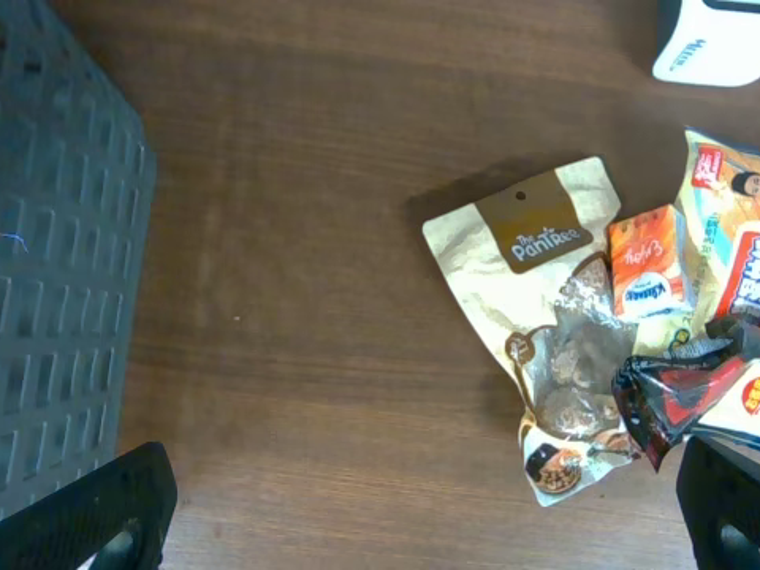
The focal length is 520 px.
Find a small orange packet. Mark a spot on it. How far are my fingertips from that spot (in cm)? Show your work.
Where the fingertips would meet: pixel (424, 467), depth ≈ 9.5 cm
Small orange packet: pixel (653, 287), depth ≈ 35.1 cm
Forward = object depth - fingertip depth = 35.1 - 9.5 = 25.6 cm
Right of the fingertips ≈ 15.4 cm
Down from the fingertips ≈ -3.3 cm
Total distance = √(forward² + right² + down²) = √(25.6² + 15.4² + (-3.3)²) = 30.1 cm
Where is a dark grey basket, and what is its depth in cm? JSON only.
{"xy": [37, 155], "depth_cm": 25.1}
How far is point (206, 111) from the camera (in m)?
0.407
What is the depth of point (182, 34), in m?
0.412
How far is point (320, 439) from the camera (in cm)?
38.6
